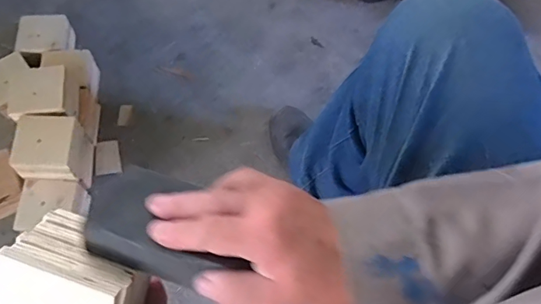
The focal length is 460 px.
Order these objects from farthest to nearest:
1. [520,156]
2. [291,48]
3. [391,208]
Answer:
[291,48] → [520,156] → [391,208]

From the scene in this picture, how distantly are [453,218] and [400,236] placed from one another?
1.75 inches

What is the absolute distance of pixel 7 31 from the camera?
1.039m

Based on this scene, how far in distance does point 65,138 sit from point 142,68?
27.9cm

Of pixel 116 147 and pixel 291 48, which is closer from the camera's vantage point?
pixel 116 147

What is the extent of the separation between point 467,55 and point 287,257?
0.273 metres

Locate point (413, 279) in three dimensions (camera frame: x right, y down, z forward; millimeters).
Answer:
(91, 81, 295)

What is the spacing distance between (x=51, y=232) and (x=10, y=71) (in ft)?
2.235

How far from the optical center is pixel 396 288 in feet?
0.973

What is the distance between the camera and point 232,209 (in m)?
0.321

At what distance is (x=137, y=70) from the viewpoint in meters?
1.010

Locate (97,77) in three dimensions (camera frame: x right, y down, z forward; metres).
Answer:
(-0.370, -0.159, 0.991)

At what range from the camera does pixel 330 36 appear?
104.5cm

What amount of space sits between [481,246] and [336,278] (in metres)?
0.096

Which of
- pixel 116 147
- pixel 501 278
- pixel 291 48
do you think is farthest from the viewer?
pixel 291 48

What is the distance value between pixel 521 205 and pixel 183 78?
31.22 inches

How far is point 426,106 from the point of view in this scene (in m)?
0.431

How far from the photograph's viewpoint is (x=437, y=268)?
0.968 feet

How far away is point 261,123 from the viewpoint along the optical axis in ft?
3.137

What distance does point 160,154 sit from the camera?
0.904 metres

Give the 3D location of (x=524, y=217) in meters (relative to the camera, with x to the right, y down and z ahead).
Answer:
(0.171, 0.044, 0.312)

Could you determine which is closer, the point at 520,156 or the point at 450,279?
the point at 450,279

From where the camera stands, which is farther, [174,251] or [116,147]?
[116,147]
